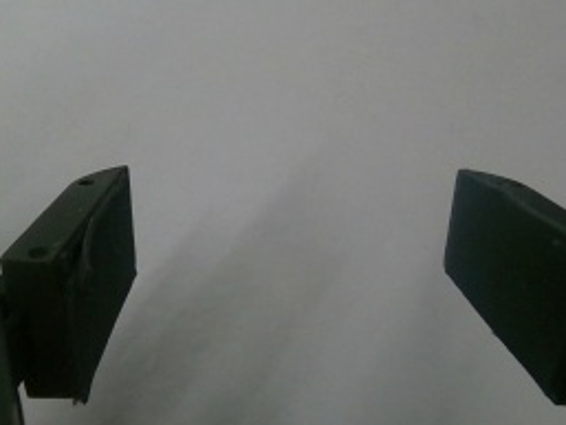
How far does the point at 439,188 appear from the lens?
164 millimetres

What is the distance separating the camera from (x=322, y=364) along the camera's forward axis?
0.431 ft

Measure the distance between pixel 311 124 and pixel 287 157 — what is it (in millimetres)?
17

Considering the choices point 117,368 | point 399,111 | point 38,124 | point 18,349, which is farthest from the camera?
point 399,111

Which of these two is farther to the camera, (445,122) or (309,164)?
(445,122)

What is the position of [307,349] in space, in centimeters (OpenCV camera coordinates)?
(0.6, 3.7, 13.2)

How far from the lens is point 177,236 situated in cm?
13.7

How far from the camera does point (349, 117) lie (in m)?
0.168

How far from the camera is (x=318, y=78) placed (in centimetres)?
17.3

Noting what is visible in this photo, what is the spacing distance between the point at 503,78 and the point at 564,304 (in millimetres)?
142

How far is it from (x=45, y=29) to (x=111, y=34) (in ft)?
0.073

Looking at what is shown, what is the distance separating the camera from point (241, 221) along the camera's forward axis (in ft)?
0.470

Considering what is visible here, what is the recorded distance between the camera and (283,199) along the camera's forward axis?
0.150 metres

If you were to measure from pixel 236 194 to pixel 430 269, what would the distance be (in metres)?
0.063

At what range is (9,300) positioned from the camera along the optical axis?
66 millimetres

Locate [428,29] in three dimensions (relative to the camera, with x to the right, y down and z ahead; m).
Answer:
(0.059, -0.074, 0.196)

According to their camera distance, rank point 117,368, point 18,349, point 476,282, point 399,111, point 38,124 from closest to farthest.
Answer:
point 18,349
point 476,282
point 117,368
point 38,124
point 399,111

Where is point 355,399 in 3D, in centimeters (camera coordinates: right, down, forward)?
(1.9, 4.9, 13.0)

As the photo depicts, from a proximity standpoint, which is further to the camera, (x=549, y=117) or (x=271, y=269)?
(x=549, y=117)

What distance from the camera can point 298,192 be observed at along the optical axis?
152mm

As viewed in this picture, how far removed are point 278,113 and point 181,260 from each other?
62 mm

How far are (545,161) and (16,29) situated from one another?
19.2 centimetres
